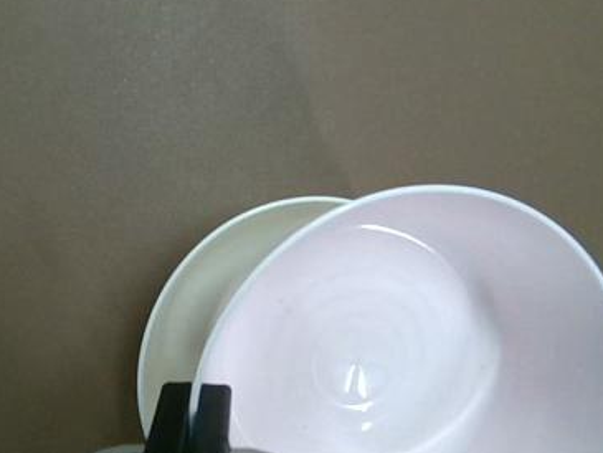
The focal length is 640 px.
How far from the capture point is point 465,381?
0.692 feet

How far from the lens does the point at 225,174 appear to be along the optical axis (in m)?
0.250

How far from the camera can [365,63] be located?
0.266 metres

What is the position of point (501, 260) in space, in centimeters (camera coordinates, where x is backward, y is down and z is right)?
(-19.1, 0.9, 5.7)

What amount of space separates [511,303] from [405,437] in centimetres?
5.5

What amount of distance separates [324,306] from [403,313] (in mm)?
26

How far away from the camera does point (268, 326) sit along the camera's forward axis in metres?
0.196

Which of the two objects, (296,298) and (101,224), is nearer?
(296,298)

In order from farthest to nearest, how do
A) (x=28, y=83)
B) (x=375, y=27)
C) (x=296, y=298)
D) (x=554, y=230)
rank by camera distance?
(x=375, y=27) → (x=28, y=83) → (x=296, y=298) → (x=554, y=230)

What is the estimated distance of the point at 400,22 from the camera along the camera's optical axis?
0.270 m

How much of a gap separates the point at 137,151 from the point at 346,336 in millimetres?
104

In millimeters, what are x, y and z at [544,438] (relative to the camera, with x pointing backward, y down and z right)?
(-192, 59, 68)

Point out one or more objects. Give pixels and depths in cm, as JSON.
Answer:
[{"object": "white bowl", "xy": [205, 283], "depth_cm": 23.7}, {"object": "pink bowl", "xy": [428, 356], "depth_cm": 21.1}]

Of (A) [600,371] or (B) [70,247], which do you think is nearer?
(A) [600,371]

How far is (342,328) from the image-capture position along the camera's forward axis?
20.5 cm

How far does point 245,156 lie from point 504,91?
120 mm

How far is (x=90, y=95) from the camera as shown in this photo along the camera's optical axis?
0.233 metres

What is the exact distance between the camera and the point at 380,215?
0.626ft
